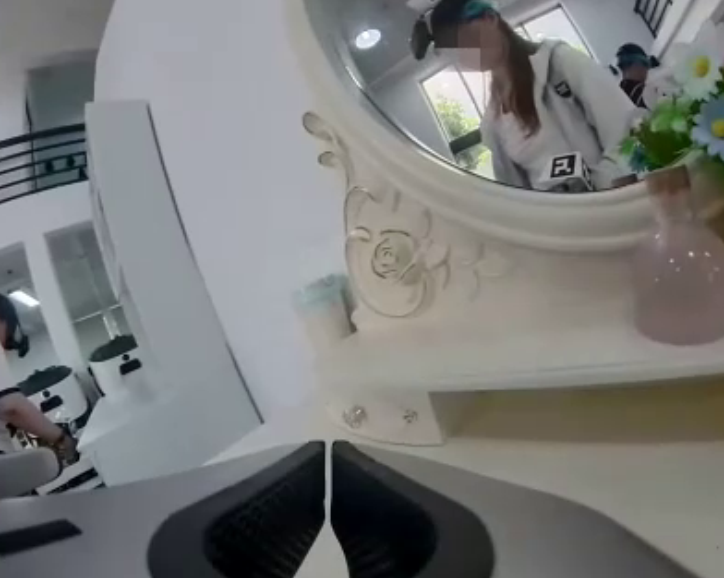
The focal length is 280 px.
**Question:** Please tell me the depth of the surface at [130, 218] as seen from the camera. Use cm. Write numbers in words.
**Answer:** seventy-five centimetres

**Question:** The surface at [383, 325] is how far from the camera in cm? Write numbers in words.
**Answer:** thirty-nine centimetres

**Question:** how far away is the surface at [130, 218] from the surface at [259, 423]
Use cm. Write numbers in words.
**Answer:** eighty-seven centimetres

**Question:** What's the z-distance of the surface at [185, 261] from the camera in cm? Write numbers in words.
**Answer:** eighty-seven centimetres

